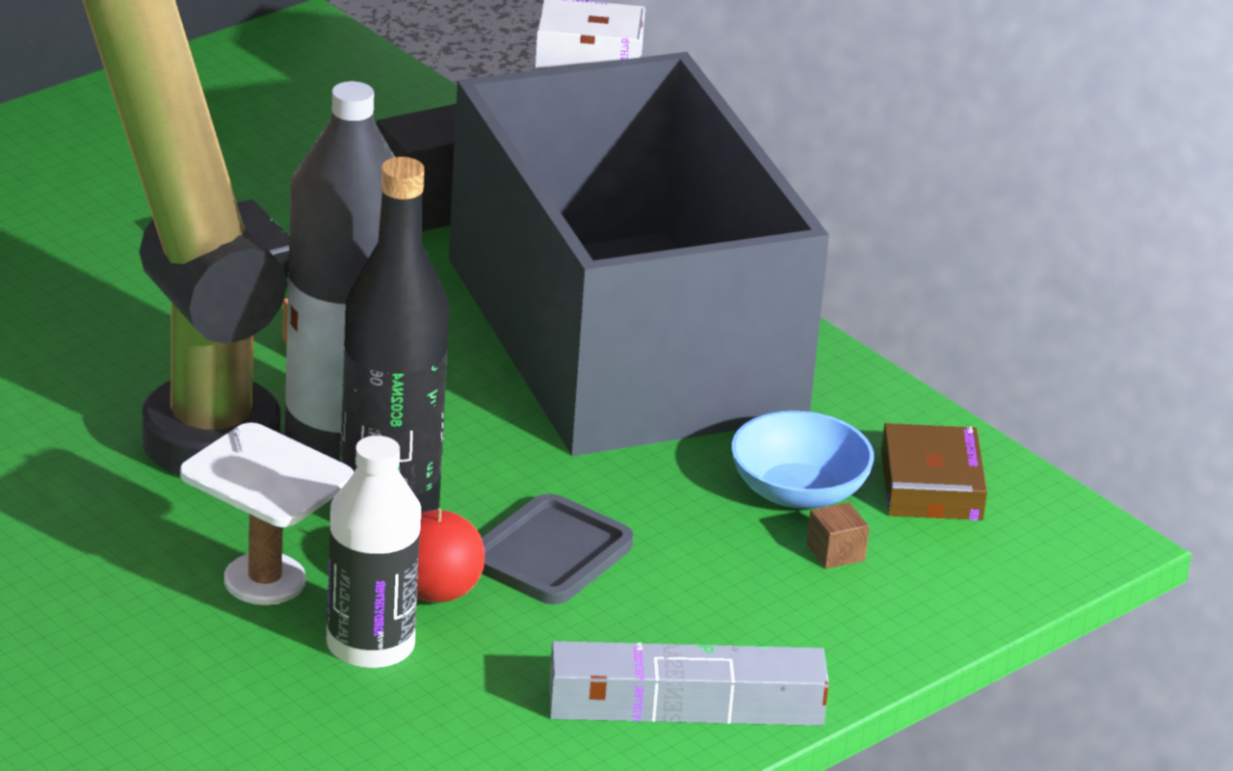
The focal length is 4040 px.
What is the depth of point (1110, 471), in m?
3.647
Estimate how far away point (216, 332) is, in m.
2.994
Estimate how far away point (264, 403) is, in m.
3.095
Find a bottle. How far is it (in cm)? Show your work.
Pixel: (398, 341)
Opposite edges: (345, 331), (447, 336)
Size in pixels = √((447 - 345)² + (336 - 331)²) = 102 px
Physical size ≈ 7.4 cm
Distance from the camera = focal length × physical size / size in pixels = 4040 × 7.4 / 102 = 293.1 cm
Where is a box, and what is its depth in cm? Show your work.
Pixel: (933, 471)
Opposite edges: (883, 469), (983, 473)
Size in pixels = √((983 - 883)² + (473 - 469)²) = 100 px
Physical size ≈ 7.7 cm
Distance from the camera = focal length × physical size / size in pixels = 4040 × 7.7 / 100 = 311.1 cm
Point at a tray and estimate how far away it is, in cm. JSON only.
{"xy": [554, 548], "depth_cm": 301.4}
